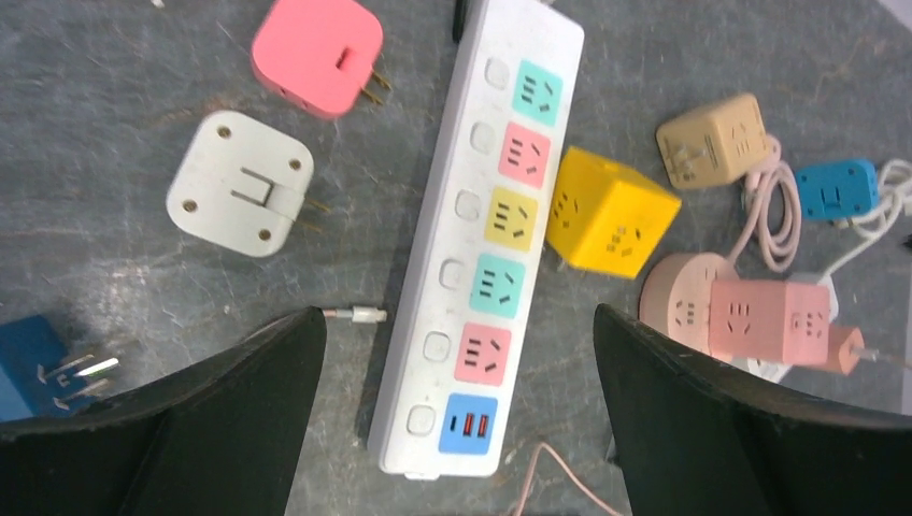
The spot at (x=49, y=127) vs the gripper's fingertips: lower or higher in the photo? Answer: Higher.
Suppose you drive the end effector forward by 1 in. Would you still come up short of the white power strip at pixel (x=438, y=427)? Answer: No.
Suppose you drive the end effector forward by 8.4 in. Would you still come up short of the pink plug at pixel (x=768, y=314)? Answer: No.
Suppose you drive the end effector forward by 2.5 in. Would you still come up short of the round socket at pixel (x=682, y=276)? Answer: Yes.
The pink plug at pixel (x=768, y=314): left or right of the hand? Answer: Right.
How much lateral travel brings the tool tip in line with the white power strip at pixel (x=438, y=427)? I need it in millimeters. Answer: 12 mm to the left.
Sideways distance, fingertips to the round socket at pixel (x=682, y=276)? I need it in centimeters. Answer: 17.4 cm to the right.
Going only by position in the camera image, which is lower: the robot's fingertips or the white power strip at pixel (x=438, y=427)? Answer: The white power strip at pixel (x=438, y=427).
